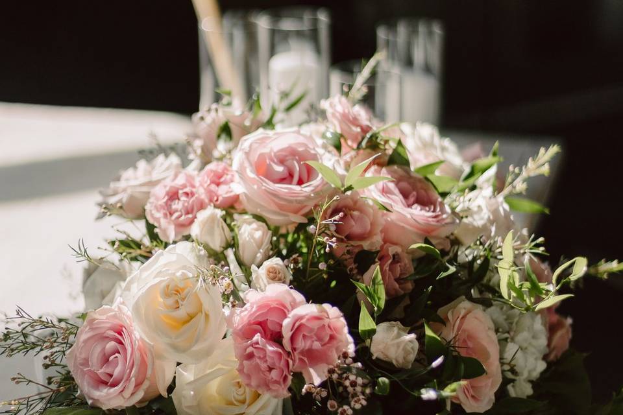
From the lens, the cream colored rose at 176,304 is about 76 centimeters away.
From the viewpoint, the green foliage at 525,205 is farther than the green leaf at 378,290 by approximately 16 centimeters.
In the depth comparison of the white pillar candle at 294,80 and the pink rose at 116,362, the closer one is the pink rose.
